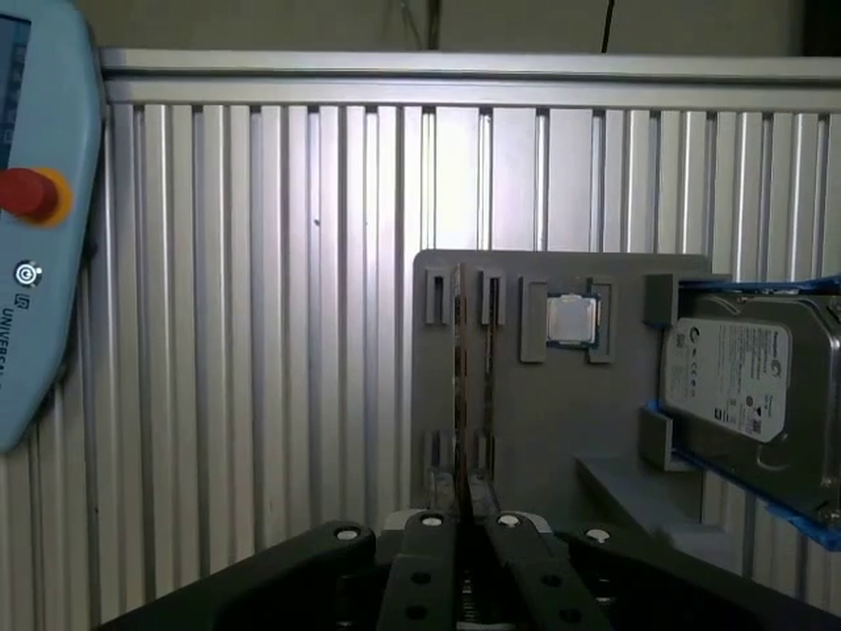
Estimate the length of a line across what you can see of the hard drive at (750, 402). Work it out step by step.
Real size ≈ 10.0 cm
Opposite edges: (750, 292), (750, 488)
Size in pixels = 488 - 292 = 196 px
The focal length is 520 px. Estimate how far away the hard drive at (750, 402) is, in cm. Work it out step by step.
Depth = focal length · real size / size in pixels = 520 · 10.0 / 196 = 26.5 cm
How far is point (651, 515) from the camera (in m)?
0.258
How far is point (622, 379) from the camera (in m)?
0.359
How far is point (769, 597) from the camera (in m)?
0.081
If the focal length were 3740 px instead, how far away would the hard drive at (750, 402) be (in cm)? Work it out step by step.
Depth = focal length · real size / size in pixels = 3740 · 10.0 / 196 = 190.8 cm
